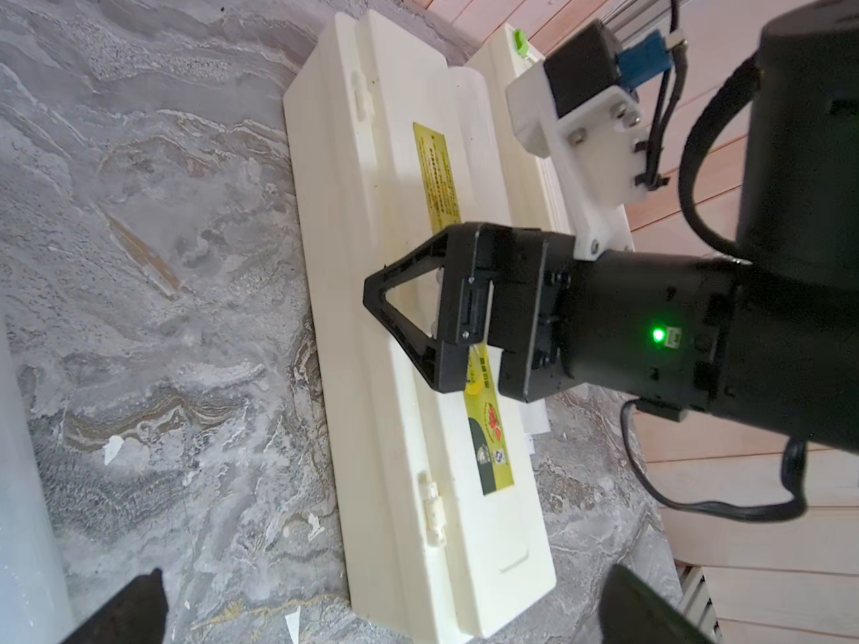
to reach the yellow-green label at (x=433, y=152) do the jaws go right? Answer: Yes
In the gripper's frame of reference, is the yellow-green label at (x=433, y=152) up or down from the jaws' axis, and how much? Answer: Up: 5.8 centimeters
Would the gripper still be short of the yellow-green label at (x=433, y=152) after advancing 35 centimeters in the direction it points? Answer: No
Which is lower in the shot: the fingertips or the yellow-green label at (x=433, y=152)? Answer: The fingertips
